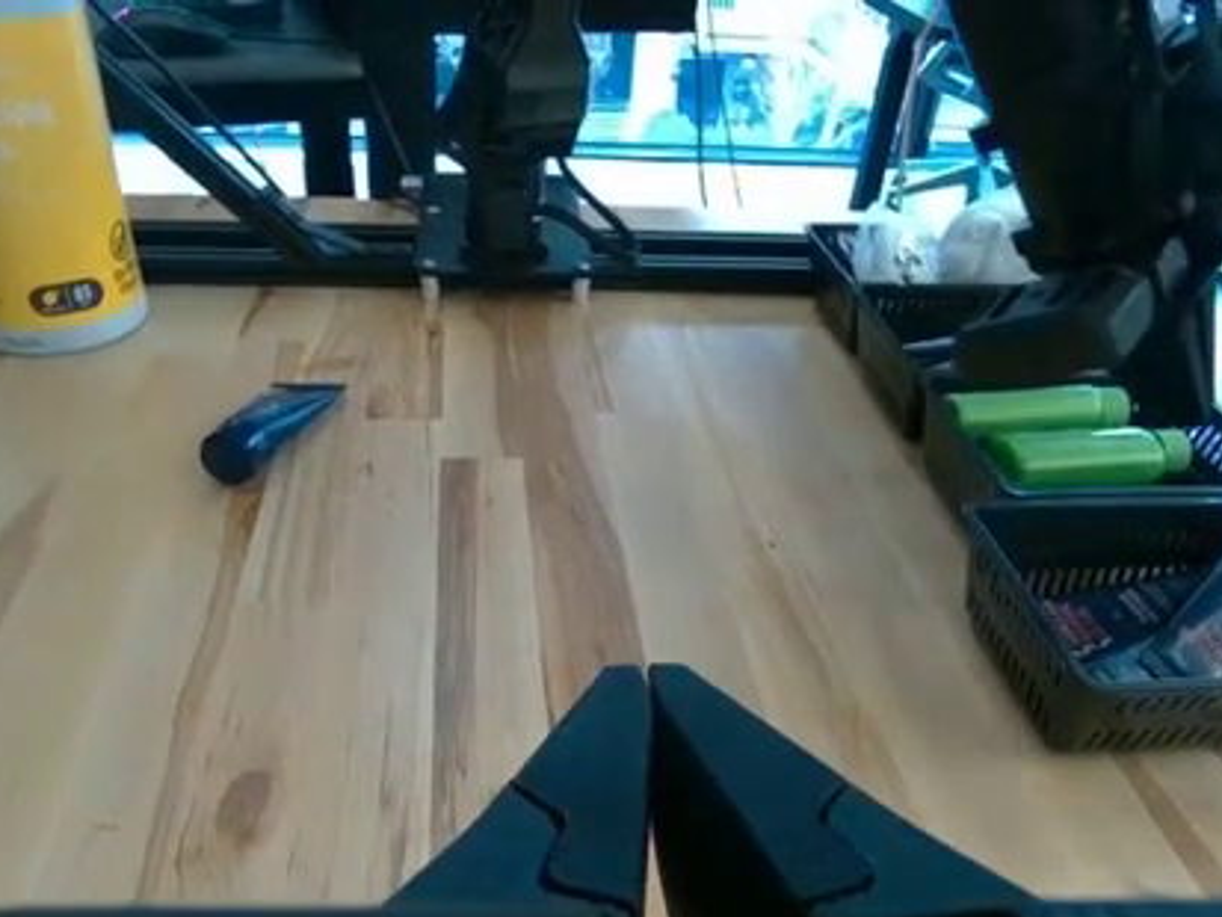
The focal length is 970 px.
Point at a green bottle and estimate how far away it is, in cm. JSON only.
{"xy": [1102, 457], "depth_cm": 46.8}
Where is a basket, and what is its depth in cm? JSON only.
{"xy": [1155, 530], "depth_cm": 43.2}
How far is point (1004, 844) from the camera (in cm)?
34.4
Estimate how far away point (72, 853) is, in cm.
31.9
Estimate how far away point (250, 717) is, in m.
0.37
